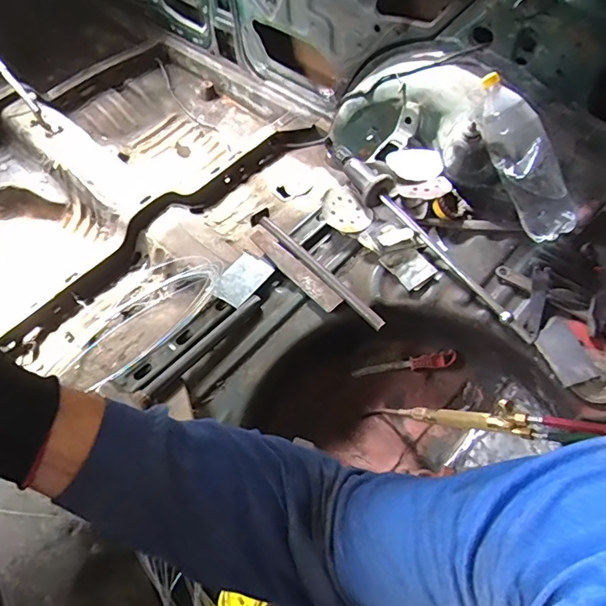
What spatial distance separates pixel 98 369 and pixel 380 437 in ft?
2.352

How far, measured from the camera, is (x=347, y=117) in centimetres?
128.9

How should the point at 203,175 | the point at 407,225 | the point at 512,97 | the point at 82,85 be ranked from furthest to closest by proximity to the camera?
1. the point at 82,85
2. the point at 203,175
3. the point at 407,225
4. the point at 512,97

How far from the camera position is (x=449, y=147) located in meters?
1.015

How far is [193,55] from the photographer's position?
181.1 cm

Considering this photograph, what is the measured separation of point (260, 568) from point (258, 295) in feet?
2.189

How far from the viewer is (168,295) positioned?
1298mm

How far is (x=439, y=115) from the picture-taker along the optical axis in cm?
106.1

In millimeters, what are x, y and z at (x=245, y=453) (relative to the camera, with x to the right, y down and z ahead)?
(-42, 110, 354)

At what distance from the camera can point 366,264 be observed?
1013 millimetres

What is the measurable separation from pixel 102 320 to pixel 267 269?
0.565 metres

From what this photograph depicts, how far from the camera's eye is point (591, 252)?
0.938 metres

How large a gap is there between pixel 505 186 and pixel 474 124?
14.1 centimetres

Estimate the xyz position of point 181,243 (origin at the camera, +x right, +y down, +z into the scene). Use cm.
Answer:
(-32.6, -16.1, 130.4)

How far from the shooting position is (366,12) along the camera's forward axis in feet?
3.869

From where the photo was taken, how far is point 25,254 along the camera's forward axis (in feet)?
4.981

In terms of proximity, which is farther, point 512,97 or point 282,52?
point 282,52

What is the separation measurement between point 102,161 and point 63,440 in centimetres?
141.4

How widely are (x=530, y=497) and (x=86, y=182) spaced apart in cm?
147.6

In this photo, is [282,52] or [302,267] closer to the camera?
[302,267]

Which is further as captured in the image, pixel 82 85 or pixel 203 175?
pixel 82 85

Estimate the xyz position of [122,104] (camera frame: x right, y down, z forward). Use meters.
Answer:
(-0.671, -0.740, 1.807)

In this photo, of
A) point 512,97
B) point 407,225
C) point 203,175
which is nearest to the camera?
point 512,97
